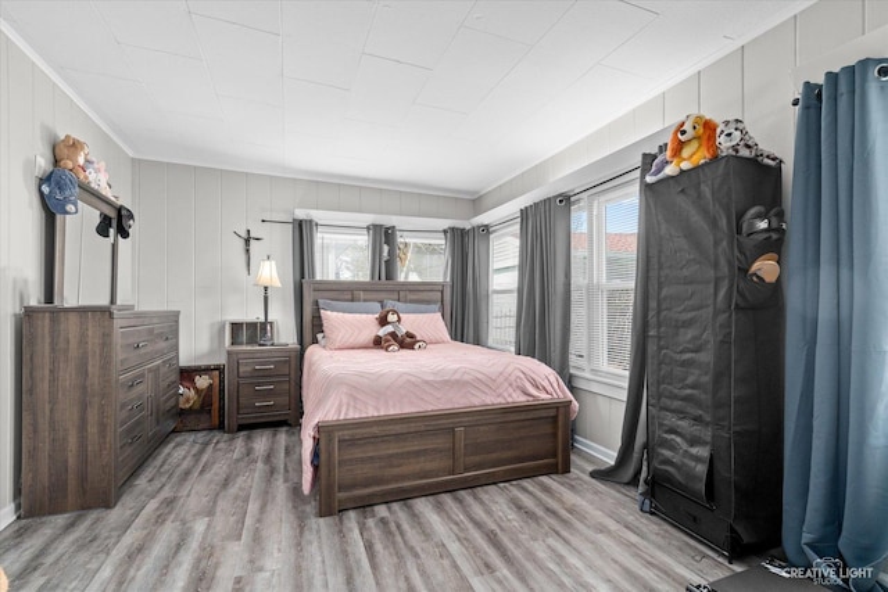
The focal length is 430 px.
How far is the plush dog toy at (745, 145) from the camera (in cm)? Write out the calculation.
Edges: (716, 146), (781, 158)
Real size ≈ 29.8 cm
Size in pixels = √((781 - 716)² + (158 - 146)²) = 66 px
Distance from the camera = focal length × real size / size in pixels = 430 × 29.8 / 66 = 194.2 cm
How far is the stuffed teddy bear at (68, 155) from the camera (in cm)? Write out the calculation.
Edges: (66, 135), (87, 181)
Real size ≈ 31.5 cm
Size in pixels = √((87 - 66)² + (181 - 135)²) = 51 px
Distance from the camera = focal length × real size / size in pixels = 430 × 31.5 / 51 = 265.6 cm
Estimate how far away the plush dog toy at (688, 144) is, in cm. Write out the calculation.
Edges: (691, 114), (691, 168)
Real size ≈ 26.5 cm
Size in pixels = 168 - 114 = 54 px
Distance from the camera = focal length × real size / size in pixels = 430 × 26.5 / 54 = 211.0 cm
